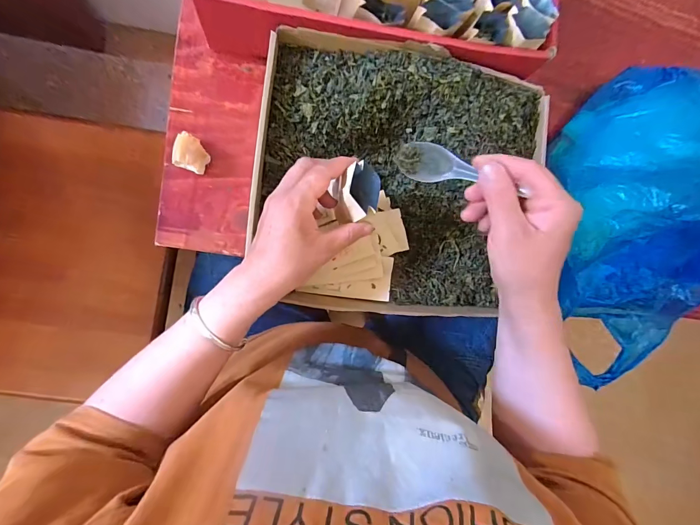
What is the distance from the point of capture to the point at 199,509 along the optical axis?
0.196 m

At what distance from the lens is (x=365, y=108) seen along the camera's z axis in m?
0.374

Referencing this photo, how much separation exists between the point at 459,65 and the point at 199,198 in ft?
1.087

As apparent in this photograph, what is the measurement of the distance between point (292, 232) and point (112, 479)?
0.219 m

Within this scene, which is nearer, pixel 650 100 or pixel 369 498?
pixel 369 498

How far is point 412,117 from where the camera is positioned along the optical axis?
1.300 ft

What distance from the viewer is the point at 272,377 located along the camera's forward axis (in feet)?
1.100

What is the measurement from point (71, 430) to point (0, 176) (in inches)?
19.58

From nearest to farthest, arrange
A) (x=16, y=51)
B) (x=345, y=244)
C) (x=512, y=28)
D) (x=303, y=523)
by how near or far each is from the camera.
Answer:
(x=303, y=523)
(x=345, y=244)
(x=512, y=28)
(x=16, y=51)

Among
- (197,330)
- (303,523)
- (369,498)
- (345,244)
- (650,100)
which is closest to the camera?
(303,523)

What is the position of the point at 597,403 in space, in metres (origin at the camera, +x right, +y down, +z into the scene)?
(1.183, 0.671, 1.676)

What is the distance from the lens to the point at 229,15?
1.255ft

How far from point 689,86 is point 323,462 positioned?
61.7 cm

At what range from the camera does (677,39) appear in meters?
0.562

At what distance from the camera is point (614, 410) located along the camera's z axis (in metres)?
1.620

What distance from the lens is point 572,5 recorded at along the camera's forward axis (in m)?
0.527

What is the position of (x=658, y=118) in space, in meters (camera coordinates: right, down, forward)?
(0.385, -0.181, 0.438)

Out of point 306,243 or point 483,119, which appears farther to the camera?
point 483,119

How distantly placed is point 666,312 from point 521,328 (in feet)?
1.179

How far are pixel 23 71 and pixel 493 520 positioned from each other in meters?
1.372

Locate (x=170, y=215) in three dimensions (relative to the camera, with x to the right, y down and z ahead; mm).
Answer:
(-209, -55, 407)

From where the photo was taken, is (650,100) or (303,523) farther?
(650,100)

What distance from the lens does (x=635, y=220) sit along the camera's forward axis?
35.9cm
